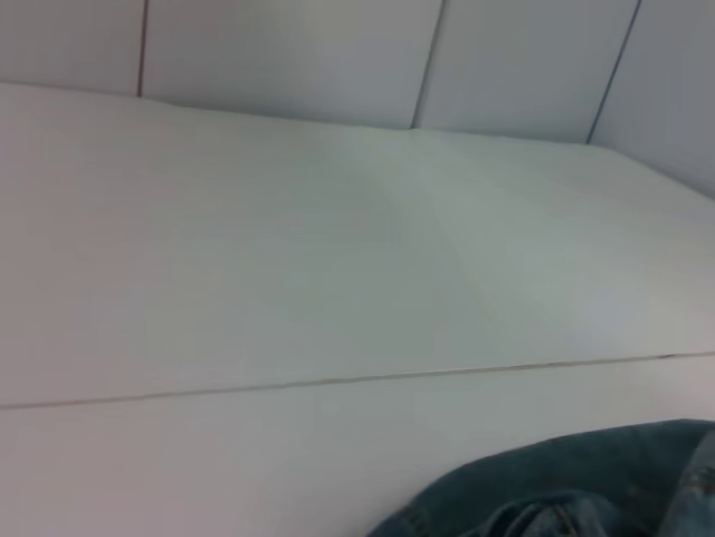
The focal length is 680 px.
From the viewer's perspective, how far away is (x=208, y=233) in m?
0.564

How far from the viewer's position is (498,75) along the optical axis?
1.070 meters

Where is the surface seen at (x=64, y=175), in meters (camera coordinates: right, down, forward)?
(-0.253, -0.086, 0.607)

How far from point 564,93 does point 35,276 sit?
950mm

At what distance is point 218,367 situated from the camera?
0.404 meters

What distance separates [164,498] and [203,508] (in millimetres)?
18

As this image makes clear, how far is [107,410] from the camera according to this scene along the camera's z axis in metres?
0.354

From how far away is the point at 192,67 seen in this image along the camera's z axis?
2.836ft

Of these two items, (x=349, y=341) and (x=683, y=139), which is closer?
(x=349, y=341)

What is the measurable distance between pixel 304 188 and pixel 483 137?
0.481 meters

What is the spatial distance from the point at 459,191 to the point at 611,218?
0.194m

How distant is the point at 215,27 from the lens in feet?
2.792

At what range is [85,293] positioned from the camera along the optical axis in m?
0.445

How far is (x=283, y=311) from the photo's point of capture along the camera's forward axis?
18.76 inches

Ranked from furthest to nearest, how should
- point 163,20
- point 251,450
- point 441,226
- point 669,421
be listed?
1. point 163,20
2. point 441,226
3. point 669,421
4. point 251,450

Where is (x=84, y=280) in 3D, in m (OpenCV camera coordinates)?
(-0.178, 0.006, 0.459)

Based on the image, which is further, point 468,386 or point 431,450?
point 468,386

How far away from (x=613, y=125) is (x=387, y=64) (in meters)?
0.474

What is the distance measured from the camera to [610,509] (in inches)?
13.88

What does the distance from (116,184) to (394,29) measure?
19.70 inches

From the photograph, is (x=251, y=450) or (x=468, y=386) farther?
(x=468, y=386)

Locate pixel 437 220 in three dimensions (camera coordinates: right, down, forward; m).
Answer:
(0.090, -0.053, 0.702)

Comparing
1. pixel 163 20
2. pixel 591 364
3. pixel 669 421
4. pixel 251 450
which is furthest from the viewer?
pixel 163 20
